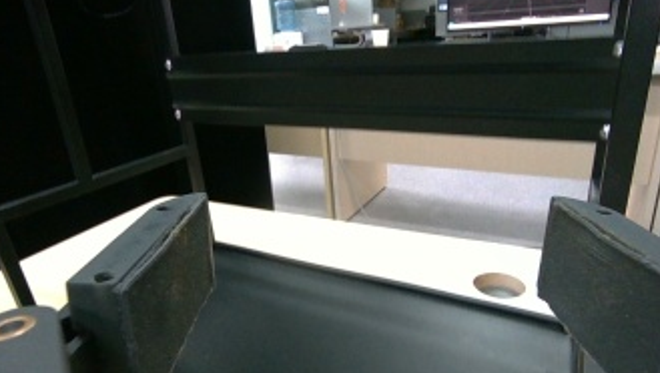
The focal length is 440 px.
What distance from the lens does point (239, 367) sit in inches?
11.75

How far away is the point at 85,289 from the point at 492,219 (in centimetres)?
205.6

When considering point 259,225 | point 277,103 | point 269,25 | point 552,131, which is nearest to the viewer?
point 552,131

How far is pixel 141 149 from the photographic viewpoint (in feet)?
4.684

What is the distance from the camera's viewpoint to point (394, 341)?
0.313 metres

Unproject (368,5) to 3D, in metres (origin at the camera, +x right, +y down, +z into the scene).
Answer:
(0.400, -1.892, 4.549)

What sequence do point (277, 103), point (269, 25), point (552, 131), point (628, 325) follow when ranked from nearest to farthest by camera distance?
point (628, 325)
point (552, 131)
point (277, 103)
point (269, 25)

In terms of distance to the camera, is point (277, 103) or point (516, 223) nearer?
point (277, 103)

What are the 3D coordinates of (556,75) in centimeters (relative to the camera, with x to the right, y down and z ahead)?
(12.8, -6.3, 24.4)

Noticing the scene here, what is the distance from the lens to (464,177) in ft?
8.037

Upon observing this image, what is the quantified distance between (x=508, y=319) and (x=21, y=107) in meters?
1.265

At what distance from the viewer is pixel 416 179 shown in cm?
247.3

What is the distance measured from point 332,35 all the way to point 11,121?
4021 millimetres

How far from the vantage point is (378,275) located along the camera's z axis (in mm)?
397

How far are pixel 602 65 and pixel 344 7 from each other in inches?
187.84

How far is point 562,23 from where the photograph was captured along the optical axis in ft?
5.106

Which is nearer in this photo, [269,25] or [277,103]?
[277,103]

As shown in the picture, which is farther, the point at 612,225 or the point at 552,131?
the point at 552,131

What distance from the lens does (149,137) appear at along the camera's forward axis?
144.5 cm

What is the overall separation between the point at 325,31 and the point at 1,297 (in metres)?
4.648

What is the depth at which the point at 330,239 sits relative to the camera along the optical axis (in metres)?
0.470

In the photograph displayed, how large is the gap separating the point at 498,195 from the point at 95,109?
1.805m

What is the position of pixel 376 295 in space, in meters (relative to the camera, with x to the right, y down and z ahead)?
(0.038, 0.091, 0.361)
